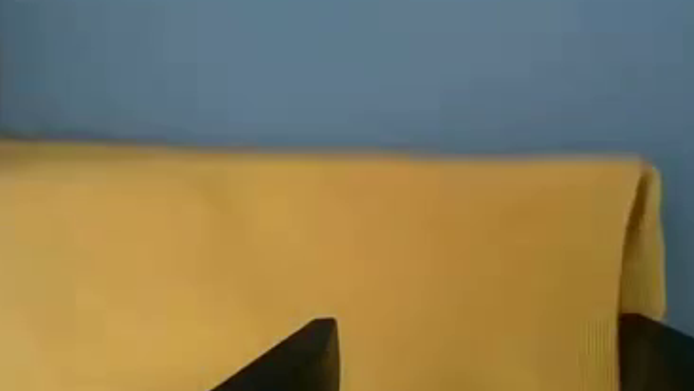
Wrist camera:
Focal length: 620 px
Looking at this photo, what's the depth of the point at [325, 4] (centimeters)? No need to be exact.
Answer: 14 centimeters
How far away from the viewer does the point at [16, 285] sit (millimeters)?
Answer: 176 millimeters
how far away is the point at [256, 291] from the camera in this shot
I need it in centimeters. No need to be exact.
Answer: 15 centimeters
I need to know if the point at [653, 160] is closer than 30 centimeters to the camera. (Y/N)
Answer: Y
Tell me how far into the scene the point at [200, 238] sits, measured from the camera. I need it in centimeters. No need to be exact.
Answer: 15 centimeters
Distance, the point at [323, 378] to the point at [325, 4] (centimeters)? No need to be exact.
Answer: 8 centimeters
